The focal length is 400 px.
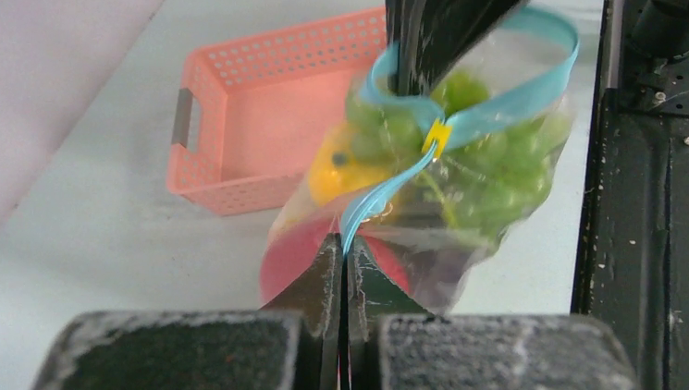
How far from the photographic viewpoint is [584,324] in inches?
1.32

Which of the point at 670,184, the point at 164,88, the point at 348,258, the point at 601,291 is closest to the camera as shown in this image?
the point at 348,258

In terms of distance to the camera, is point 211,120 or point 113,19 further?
point 113,19

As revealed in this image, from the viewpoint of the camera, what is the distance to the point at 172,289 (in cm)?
45.3

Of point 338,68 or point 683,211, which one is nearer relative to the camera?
point 683,211

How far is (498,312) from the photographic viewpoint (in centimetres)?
37.1

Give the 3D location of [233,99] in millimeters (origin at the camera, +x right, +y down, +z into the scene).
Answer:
(-157, -136, 564)

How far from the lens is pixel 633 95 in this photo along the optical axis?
429 mm

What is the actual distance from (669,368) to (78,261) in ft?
2.07

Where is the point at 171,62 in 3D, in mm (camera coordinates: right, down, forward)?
(-279, -214, 641)

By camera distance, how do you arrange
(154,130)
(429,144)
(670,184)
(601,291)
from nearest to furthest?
(429,144), (601,291), (670,184), (154,130)

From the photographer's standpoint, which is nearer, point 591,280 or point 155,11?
point 591,280

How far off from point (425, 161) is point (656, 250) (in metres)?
0.33

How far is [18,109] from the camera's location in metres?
0.55

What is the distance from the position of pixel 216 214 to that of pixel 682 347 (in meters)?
0.47

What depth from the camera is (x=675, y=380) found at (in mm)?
313

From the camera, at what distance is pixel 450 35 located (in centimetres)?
15.8

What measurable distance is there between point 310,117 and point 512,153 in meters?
0.37

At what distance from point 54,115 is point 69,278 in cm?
26.7

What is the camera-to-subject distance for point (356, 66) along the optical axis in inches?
21.05

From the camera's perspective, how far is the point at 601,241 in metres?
0.38

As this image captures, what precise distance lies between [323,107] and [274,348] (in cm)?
50.5

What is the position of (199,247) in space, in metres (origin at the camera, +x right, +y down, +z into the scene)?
(-0.171, 0.062, 0.472)
